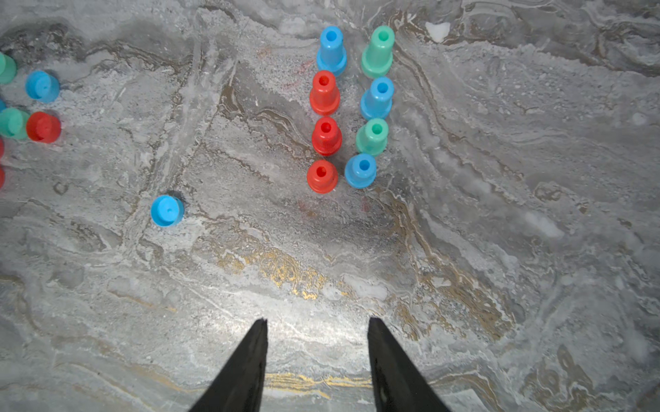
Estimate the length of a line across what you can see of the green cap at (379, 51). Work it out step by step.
Actual span ~ 2.2 cm
Endpoints: (364, 50), (392, 53)
Span in pixels = sqrt((392 - 364)**2 + (53 - 50)**2) = 28 px
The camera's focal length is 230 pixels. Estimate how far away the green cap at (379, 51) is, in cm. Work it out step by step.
Distance = focal length * actual span / span in pixels = 230 * 2.2 / 28 = 18.1 cm
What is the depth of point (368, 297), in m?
0.20
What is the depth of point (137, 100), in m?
0.22
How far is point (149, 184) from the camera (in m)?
0.21
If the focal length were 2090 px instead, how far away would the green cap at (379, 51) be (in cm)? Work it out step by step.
Distance = focal length * actual span / span in pixels = 2090 * 2.2 / 28 = 164.2 cm
